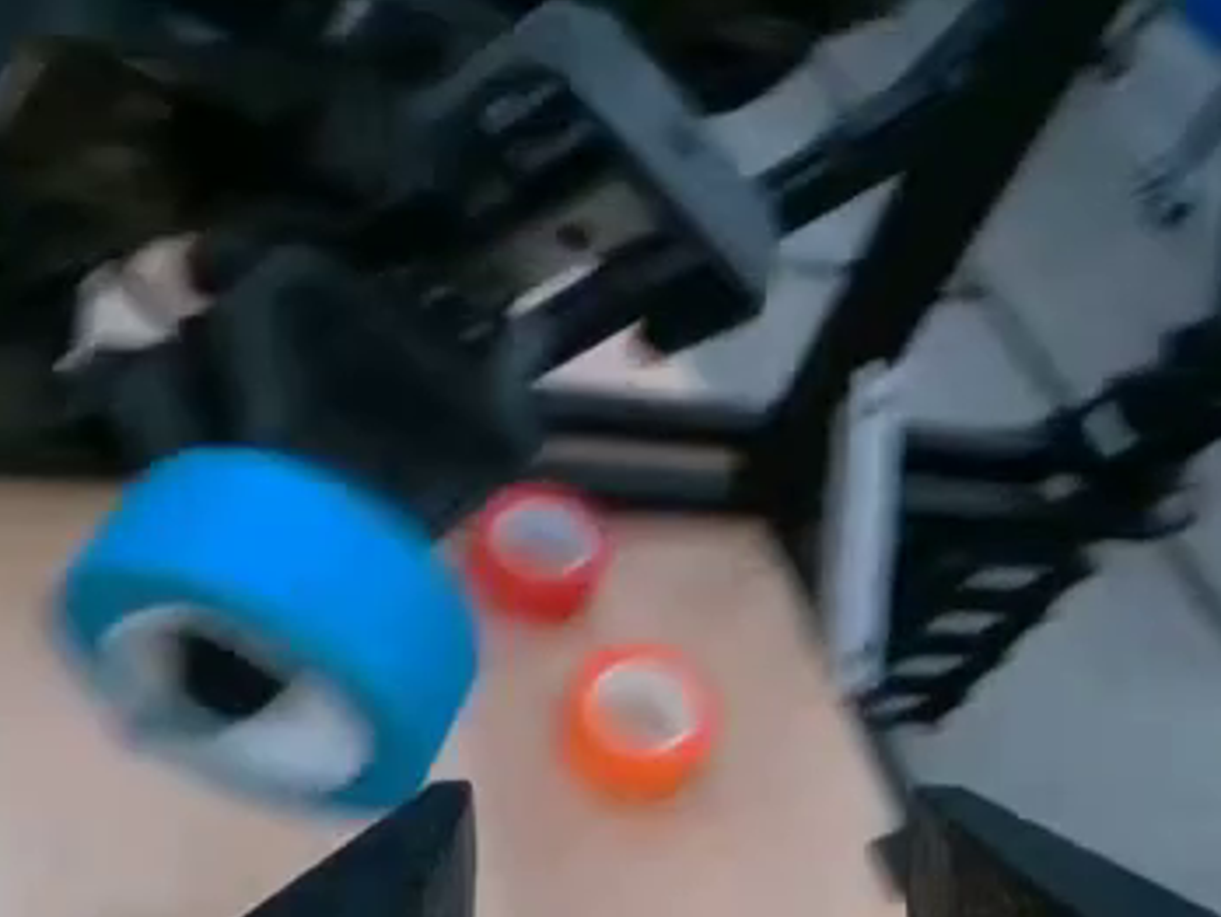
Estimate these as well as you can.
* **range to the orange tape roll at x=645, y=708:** 46.0 centimetres
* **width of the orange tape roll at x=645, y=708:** 6.2 centimetres
